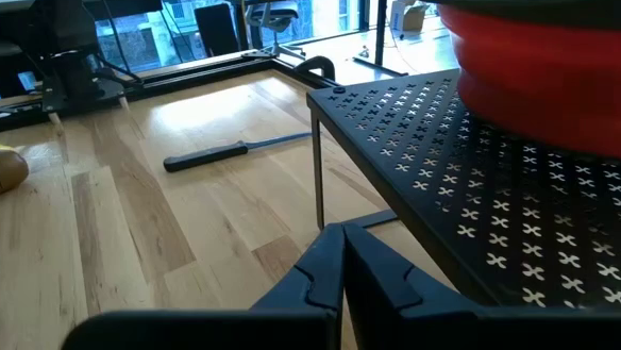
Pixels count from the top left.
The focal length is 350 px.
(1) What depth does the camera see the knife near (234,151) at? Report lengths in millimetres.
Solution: 455 millimetres
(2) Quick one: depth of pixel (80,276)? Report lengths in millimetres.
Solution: 298 millimetres
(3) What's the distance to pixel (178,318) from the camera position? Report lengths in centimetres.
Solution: 3.4 centimetres
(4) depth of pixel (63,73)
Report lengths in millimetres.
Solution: 575 millimetres
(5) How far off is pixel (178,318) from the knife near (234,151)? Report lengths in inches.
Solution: 17.0 inches
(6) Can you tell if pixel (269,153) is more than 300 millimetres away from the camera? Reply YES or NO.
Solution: YES
